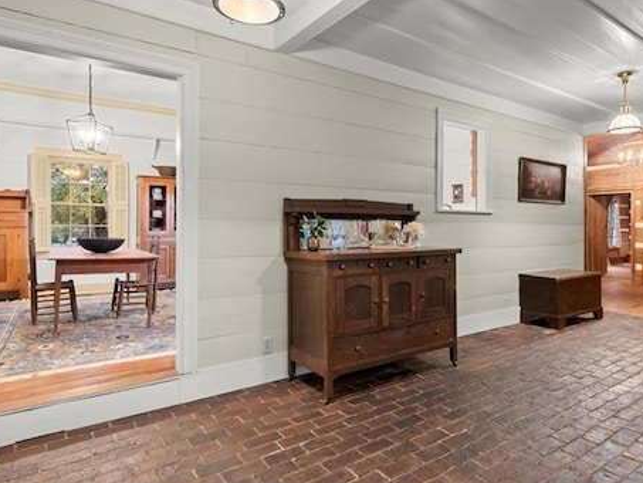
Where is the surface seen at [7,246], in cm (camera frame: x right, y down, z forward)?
(-445, 6, 634)

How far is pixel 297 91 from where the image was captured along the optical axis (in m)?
3.47

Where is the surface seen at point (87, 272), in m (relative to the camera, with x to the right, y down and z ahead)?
(-2.45, 0.32, 4.62)

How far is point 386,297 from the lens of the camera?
10.6ft

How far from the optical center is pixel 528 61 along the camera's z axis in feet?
12.4

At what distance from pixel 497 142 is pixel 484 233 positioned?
45.9 inches

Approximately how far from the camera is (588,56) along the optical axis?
3.57 m

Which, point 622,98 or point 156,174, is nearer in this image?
point 622,98

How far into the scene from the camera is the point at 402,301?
334 cm

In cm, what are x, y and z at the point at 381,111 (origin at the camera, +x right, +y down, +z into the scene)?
(59, -126, 396)

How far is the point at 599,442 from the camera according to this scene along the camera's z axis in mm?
2302

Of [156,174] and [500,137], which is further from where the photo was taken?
[156,174]

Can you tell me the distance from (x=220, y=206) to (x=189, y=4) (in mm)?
1448

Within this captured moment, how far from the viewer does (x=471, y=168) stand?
5092 mm

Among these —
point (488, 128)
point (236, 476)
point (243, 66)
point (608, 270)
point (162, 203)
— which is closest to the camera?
point (236, 476)

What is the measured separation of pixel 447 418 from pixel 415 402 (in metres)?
0.30

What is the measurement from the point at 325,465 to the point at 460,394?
1308mm

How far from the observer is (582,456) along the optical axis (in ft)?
7.13

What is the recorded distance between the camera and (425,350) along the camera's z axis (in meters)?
3.44

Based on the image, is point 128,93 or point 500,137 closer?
point 500,137

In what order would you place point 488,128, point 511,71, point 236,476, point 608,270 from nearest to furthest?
1. point 236,476
2. point 511,71
3. point 488,128
4. point 608,270

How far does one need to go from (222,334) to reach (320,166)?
62.3 inches

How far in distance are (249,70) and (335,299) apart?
6.21 feet
